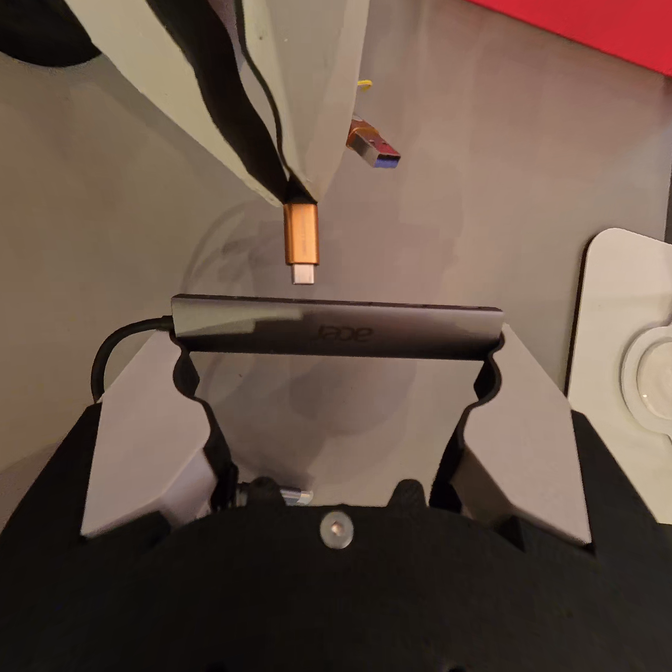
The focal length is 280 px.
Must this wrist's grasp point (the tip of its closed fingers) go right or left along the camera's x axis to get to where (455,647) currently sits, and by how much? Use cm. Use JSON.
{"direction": "right", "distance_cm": 1.6}

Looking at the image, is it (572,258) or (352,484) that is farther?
(572,258)

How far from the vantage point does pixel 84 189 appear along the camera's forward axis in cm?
17.1

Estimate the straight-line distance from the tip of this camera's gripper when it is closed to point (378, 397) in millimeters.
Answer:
79

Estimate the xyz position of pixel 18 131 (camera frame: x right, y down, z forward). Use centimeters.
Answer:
(-18.7, -12.0, 16.6)

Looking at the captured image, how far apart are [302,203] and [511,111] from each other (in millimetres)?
235

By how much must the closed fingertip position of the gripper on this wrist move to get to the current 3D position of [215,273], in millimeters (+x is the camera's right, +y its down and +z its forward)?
(-78, -26, 30)

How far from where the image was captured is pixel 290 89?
0.063m

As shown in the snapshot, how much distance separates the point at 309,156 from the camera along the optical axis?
78 millimetres

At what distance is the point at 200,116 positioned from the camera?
0.238 feet

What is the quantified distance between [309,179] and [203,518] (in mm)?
89

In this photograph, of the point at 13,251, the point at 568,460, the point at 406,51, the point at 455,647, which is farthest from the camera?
the point at 406,51

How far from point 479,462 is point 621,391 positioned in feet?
0.825

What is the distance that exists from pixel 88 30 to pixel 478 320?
13.3 centimetres

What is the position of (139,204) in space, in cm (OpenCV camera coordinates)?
(-12.2, -8.2, 17.6)

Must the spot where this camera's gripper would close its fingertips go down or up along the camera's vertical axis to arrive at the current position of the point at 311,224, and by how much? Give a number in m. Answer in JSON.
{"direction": "up", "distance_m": 0.024}

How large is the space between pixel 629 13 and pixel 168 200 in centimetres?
35.7

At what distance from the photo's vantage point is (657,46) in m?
0.225

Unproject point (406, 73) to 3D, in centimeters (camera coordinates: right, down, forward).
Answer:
(5.2, -19.4, 20.8)

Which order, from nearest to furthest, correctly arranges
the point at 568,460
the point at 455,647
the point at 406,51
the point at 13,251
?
the point at 455,647, the point at 568,460, the point at 13,251, the point at 406,51

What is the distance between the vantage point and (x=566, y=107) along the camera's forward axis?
9.07 inches

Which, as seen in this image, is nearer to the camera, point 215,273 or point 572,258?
point 215,273

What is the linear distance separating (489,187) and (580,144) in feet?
0.310

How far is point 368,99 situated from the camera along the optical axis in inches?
7.99

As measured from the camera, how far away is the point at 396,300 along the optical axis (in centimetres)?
20.2

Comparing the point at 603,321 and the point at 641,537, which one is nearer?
the point at 641,537

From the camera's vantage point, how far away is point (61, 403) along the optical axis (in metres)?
0.165
